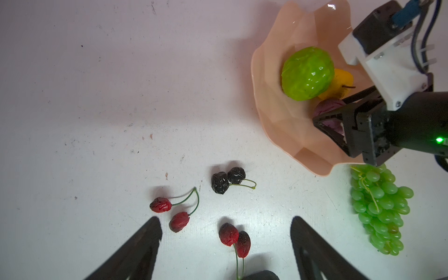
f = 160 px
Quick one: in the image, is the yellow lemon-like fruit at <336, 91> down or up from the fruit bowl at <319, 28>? down
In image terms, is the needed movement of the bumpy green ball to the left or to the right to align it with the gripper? left
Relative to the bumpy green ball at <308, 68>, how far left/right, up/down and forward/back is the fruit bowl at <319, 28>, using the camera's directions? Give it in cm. 3.8 centimetres right, 7.7 centimetres up, 3.6 centimetres forward
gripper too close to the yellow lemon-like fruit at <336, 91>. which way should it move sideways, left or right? left
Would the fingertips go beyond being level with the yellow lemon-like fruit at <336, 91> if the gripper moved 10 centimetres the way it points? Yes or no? no
